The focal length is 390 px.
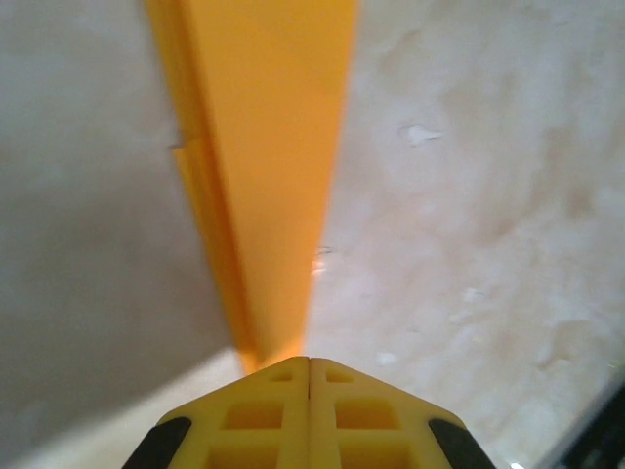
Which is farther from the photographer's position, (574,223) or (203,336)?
(574,223)

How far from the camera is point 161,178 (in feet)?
0.29

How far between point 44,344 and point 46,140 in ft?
0.14

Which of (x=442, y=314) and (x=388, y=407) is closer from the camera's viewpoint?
(x=388, y=407)

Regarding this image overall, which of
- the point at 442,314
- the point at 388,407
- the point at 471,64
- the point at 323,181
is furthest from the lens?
the point at 442,314

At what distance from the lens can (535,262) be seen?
0.584ft

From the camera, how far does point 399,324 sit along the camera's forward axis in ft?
0.45

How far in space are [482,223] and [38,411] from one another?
0.15 m

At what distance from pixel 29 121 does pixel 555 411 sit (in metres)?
0.28

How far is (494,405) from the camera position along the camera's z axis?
0.609 ft

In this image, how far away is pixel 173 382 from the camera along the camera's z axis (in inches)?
3.88

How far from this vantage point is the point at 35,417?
0.275 feet

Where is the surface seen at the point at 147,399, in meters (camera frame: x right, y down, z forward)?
(-0.040, 0.041, 0.096)

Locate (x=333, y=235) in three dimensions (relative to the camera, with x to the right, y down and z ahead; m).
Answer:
(0.008, -0.001, 0.115)

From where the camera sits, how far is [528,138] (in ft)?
0.51

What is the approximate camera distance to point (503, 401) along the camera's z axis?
190 mm
